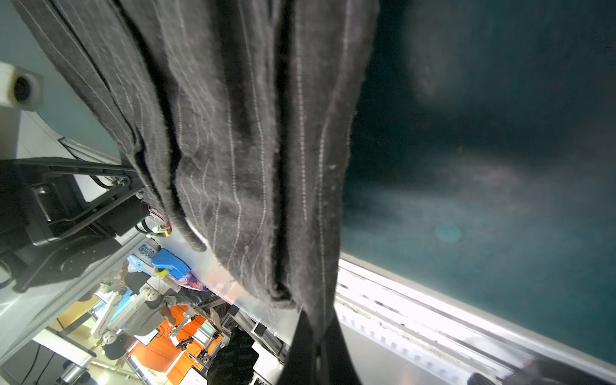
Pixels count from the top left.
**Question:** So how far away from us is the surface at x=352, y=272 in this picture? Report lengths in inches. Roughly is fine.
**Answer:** I'd estimate 7 inches.

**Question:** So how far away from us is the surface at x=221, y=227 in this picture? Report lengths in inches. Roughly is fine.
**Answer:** I'd estimate 5 inches.

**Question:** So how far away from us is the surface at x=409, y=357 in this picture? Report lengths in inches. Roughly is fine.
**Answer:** I'd estimate 9 inches.

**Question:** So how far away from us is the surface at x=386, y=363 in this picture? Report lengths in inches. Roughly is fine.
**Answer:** I'd estimate 11 inches.

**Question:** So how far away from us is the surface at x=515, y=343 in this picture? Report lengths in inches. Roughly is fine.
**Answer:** I'd estimate 5 inches.

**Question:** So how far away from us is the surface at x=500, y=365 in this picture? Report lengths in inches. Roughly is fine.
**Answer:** I'd estimate 6 inches.

